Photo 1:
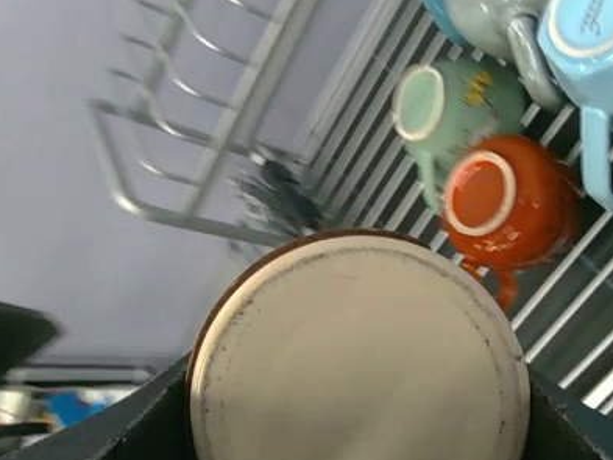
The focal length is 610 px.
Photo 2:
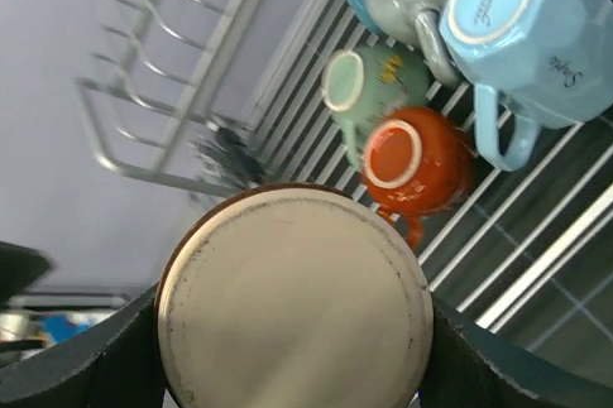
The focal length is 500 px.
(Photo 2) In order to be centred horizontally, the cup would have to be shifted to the left.
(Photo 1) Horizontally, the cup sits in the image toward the right.
